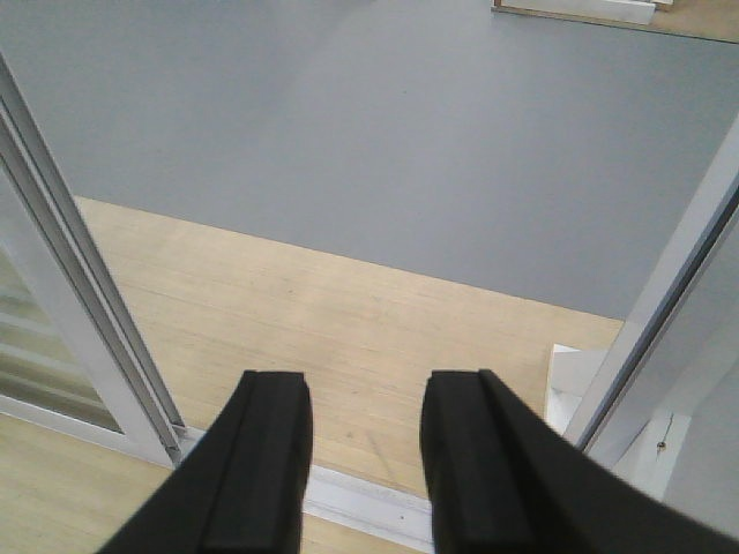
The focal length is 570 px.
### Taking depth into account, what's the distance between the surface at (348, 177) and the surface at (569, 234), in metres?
about 0.63 m

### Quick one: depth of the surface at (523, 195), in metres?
about 1.63 m

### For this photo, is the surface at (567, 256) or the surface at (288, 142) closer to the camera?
the surface at (567, 256)

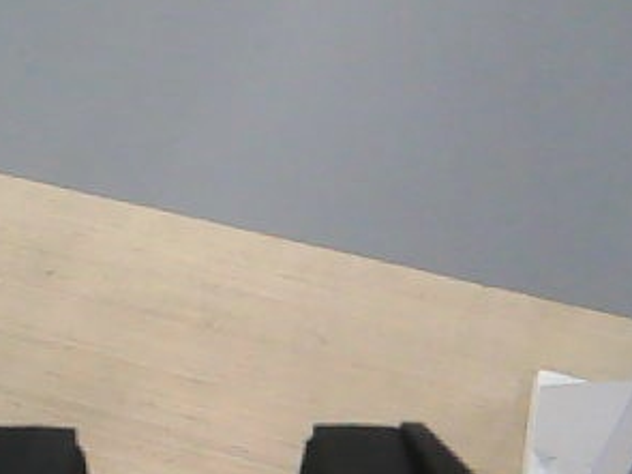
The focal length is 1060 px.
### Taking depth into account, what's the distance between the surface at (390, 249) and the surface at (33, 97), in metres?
about 0.58 m

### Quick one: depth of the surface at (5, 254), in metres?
about 1.32 m

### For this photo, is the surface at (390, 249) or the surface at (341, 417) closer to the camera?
the surface at (341, 417)

